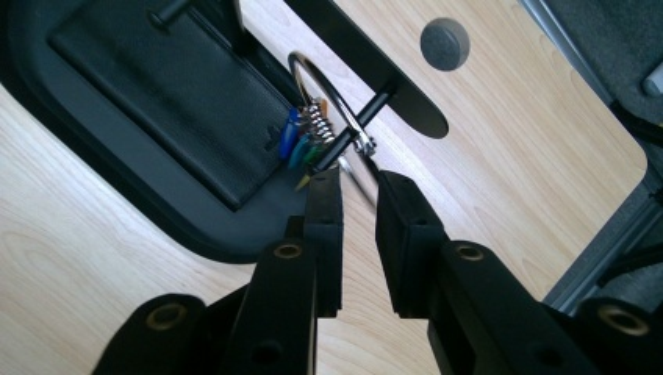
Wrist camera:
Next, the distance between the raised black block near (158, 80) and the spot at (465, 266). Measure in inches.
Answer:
~11.3 inches
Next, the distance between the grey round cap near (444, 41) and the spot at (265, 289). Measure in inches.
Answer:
~12.7 inches
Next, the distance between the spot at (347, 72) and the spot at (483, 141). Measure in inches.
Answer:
~5.8 inches
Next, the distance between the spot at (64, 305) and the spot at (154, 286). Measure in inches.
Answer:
~2.7 inches
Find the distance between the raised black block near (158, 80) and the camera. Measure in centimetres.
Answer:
~27.7 centimetres
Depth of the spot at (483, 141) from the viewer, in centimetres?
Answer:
~32.6 centimetres
